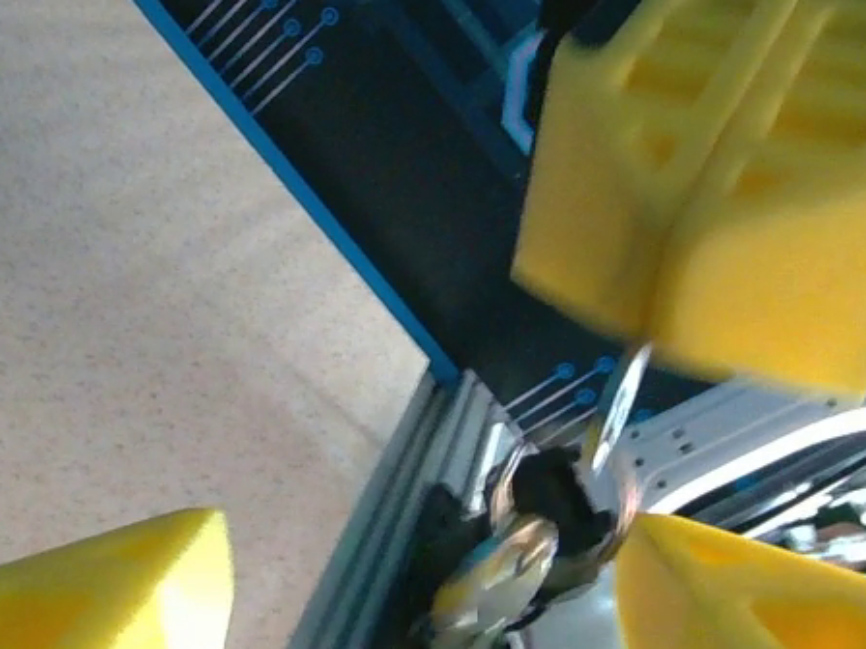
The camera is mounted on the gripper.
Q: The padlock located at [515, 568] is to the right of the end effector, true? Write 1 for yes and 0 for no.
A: 1
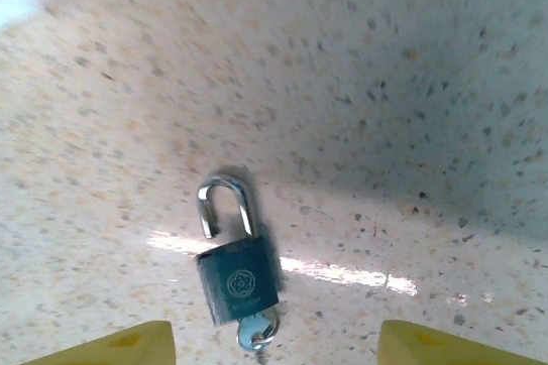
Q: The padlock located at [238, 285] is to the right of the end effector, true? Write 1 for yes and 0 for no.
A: 0
